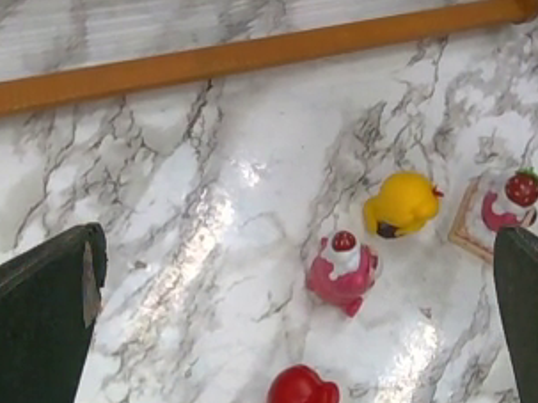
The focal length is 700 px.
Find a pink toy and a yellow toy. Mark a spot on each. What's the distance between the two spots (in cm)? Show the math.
Pink toy: pixel (347, 265), depth ~ 38.9 cm
Yellow toy: pixel (405, 203), depth ~ 42.3 cm
Gap across the image ~ 4.9 cm
Depth gap = 42.3 - 38.9 = 3.4 cm
Total distance = sqrt(gap across the image**2 + depth gap**2) = sqrt(4.9**2 + 3.4**2) = 6.0 cm
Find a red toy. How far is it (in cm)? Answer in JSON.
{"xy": [304, 402], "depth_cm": 36.2}
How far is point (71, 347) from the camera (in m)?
0.132
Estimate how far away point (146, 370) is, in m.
0.394
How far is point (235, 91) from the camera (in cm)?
48.2
